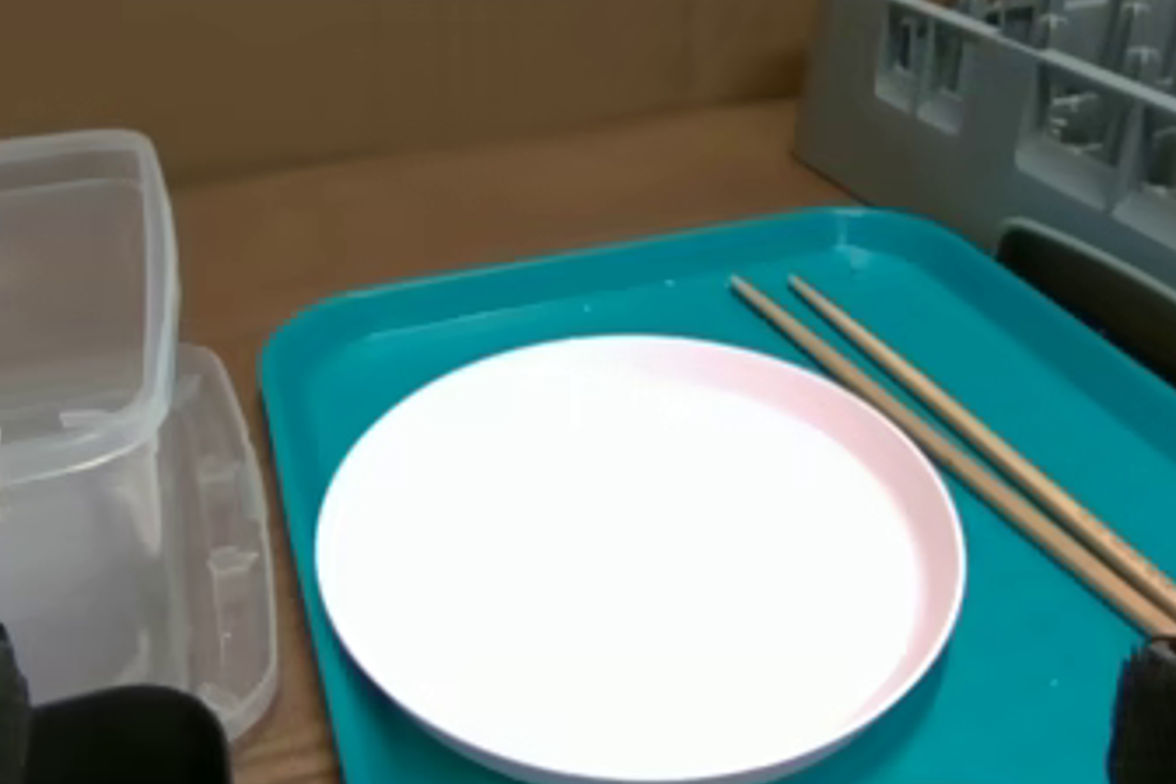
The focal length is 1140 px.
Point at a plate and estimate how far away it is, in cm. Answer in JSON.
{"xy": [645, 554], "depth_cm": 34.5}
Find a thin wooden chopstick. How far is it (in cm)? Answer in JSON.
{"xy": [1041, 488], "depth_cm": 36.6}
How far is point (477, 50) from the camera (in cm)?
61.5
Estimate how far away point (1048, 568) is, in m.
0.34
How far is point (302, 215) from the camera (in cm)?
56.2
